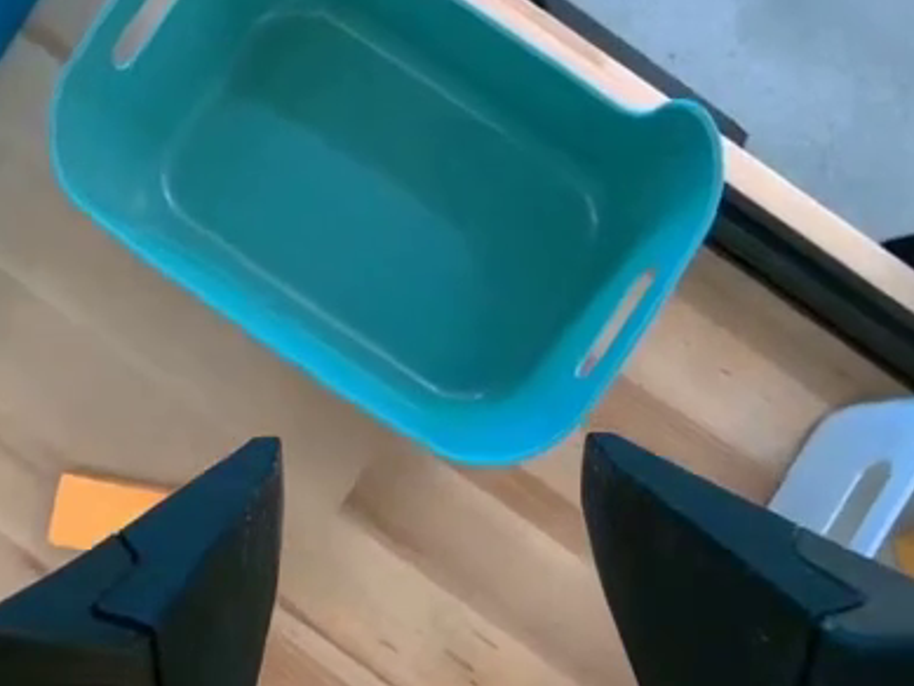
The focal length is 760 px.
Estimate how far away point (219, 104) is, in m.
0.329
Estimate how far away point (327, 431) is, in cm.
33.0
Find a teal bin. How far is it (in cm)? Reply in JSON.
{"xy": [379, 219], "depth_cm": 32.9}
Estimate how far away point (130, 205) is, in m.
0.307
